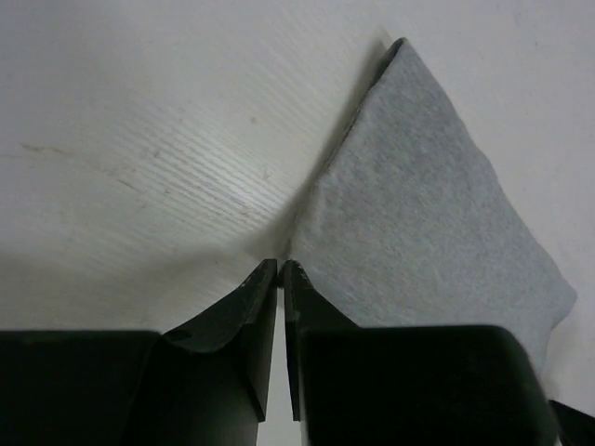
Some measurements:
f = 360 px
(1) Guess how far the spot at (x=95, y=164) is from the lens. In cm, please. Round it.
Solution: It's 13cm away.
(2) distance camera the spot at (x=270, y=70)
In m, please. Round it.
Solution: It's about 0.16m away.
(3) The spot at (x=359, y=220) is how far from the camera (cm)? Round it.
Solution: Somewhere near 20cm.
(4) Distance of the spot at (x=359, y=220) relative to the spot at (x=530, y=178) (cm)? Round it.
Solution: It's about 24cm.
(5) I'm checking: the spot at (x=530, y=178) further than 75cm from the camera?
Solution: no
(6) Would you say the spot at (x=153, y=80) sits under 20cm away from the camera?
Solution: yes
